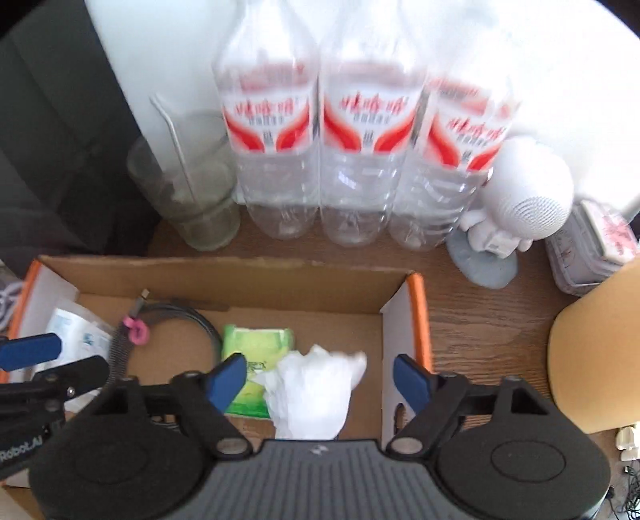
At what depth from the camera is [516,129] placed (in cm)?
18.0

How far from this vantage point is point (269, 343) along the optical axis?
20.8 centimetres

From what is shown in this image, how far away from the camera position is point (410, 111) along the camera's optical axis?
14.6 cm

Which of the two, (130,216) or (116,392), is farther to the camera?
(130,216)

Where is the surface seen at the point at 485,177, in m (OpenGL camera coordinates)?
(0.119, 0.080, -0.182)

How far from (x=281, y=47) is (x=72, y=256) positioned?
22.6 centimetres

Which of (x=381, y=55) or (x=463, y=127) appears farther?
(x=463, y=127)

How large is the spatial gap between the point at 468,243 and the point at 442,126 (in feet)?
0.472

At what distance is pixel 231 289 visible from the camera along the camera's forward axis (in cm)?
21.4

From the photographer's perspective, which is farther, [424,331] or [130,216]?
[130,216]

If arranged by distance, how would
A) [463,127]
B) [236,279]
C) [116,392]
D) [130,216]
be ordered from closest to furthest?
[116,392] → [463,127] → [236,279] → [130,216]

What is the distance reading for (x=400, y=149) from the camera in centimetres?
17.1

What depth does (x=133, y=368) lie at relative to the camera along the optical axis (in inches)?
8.41

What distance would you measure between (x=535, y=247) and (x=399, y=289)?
217 mm

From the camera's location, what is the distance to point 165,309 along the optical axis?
231 millimetres

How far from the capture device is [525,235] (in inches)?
7.79

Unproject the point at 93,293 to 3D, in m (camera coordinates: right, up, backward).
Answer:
(-0.235, -0.005, -0.241)

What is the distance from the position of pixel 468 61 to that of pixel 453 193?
0.324 feet

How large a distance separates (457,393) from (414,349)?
3.43 inches

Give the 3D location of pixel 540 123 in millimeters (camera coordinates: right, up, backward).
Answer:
(183, 138, -169)

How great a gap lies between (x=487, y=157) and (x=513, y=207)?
45mm

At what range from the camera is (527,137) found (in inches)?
6.72

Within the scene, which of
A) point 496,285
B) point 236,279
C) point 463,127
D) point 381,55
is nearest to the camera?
point 381,55
